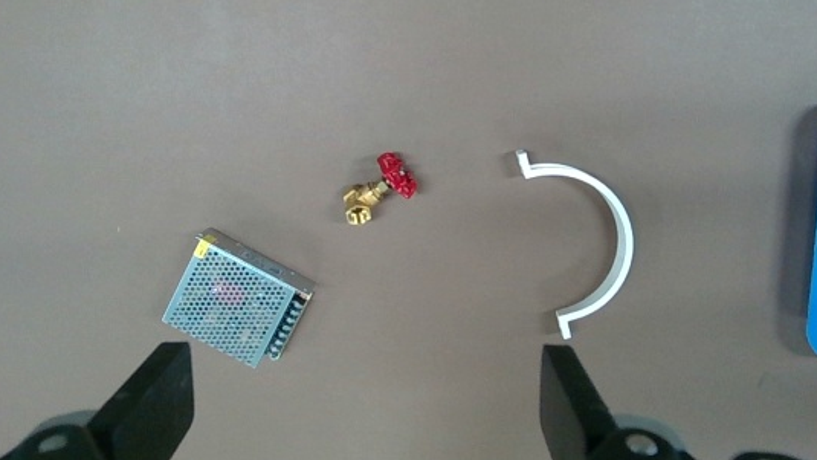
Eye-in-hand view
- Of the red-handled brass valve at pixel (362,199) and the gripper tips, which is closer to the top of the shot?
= The red-handled brass valve at pixel (362,199)
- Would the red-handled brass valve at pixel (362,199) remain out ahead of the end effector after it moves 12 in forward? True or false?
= True
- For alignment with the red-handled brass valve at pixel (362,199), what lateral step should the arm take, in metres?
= left: 0.031
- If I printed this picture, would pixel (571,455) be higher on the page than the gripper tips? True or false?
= False
